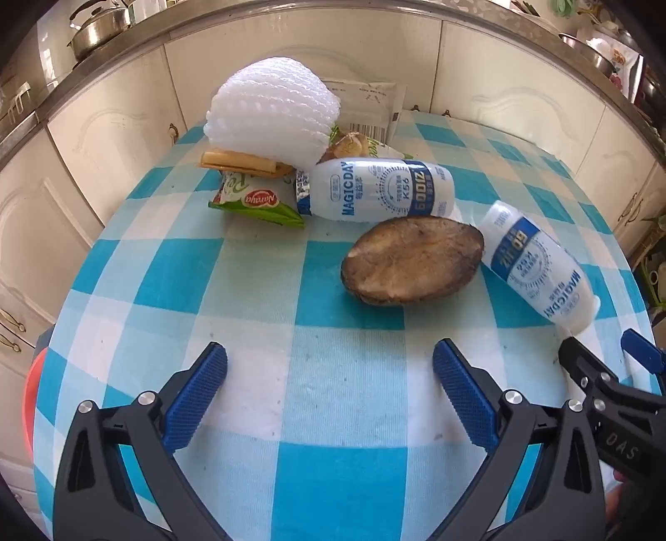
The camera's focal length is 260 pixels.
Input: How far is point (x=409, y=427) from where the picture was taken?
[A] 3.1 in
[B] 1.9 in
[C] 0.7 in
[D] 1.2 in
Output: [A] 3.1 in
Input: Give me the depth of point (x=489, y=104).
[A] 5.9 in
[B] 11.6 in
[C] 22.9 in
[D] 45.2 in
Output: [B] 11.6 in
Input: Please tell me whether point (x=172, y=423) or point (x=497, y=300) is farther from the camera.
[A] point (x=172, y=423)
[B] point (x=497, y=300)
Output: [B] point (x=497, y=300)
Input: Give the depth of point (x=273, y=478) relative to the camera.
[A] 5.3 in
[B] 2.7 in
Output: [B] 2.7 in
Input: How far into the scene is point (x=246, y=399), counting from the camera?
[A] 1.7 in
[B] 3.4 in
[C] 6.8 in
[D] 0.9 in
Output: [B] 3.4 in
